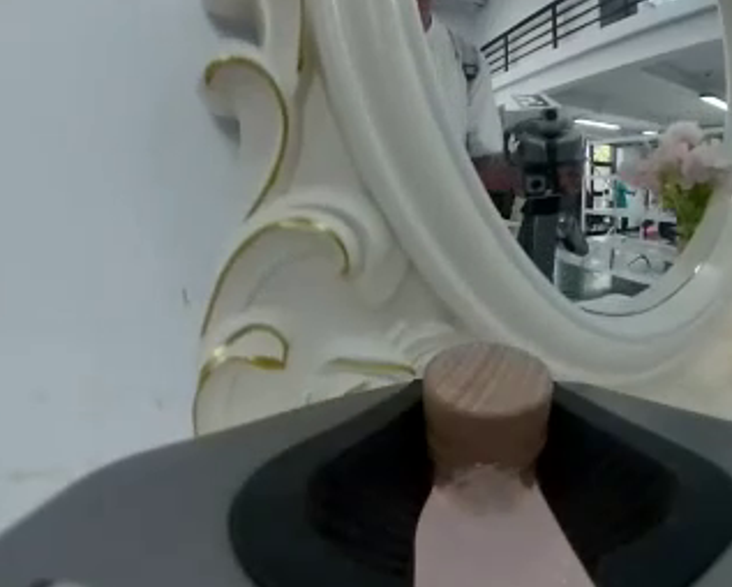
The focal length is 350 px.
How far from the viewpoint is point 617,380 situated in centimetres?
21.2

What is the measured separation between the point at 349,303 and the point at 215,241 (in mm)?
69

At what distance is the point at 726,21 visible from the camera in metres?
0.191

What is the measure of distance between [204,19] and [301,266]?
0.391 ft

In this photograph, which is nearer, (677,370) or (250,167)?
(250,167)

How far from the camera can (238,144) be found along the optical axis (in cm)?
14.8

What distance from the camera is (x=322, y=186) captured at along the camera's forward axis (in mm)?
155

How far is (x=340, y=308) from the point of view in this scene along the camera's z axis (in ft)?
0.590

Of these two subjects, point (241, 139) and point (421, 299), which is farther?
point (421, 299)

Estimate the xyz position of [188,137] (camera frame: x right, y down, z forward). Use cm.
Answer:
(-8.1, -6.4, 14.5)

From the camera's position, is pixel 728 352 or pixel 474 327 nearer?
pixel 474 327

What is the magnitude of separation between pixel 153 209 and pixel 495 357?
0.155 metres

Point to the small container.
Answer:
(490, 421)

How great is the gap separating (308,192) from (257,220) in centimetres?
2.5

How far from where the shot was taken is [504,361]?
0.309 ft

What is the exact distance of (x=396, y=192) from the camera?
5.96 inches

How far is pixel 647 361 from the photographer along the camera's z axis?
0.217 m

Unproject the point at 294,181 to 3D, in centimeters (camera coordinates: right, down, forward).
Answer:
(-3.3, -4.8, 15.4)
